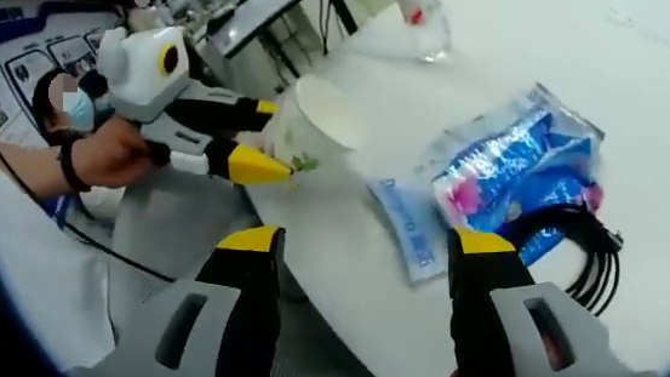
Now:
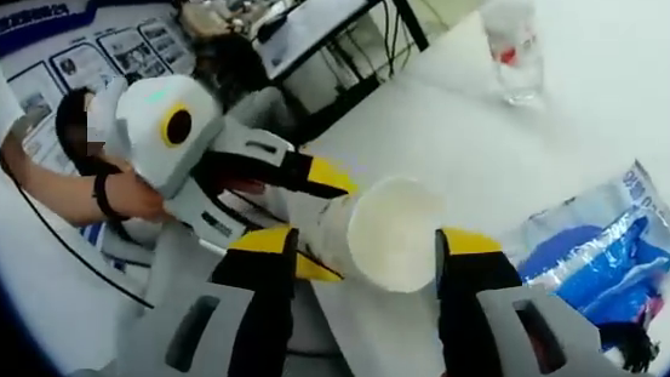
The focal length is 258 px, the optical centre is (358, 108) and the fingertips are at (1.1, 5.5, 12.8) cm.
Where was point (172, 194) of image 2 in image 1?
[151, 119]
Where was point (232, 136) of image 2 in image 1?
[196, 90]
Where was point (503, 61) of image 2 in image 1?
[413, 23]
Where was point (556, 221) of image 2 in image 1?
[470, 133]
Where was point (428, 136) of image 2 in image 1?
[355, 91]
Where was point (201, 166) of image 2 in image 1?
[173, 107]
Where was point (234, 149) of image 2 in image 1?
[199, 97]
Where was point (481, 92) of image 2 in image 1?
[400, 57]
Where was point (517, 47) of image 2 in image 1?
[423, 7]
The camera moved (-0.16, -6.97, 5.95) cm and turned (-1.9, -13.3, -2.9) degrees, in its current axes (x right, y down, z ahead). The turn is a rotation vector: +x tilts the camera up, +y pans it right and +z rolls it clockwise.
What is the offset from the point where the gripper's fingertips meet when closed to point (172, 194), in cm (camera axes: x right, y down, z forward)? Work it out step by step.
In image 1: (151, 119)
Lens distortion: too large to triangulate
Depth by eye: about 13.6 cm
Right of the camera: about -12.8 cm
Down from the camera: about 5.9 cm
Offset = (right, down, depth) - fingertips = (-12.8, 5.9, 13.6) - (1.1, 5.5, 12.8) = (-13.9, 0.4, 0.8) cm
Would the fingertips close on that exact spot? no
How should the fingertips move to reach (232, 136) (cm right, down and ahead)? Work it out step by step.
In image 1: (196, 90)
Lens distortion: too large to triangulate
Depth by eye: about 18.3 cm
Right of the camera: about -9.9 cm
Down from the camera: about 2.2 cm
Offset = (right, down, depth) - fingertips = (-9.9, 2.2, 18.3) - (1.1, 5.5, 12.8) = (-11.0, -3.3, 5.5) cm
Would the fingertips close on that exact spot? no
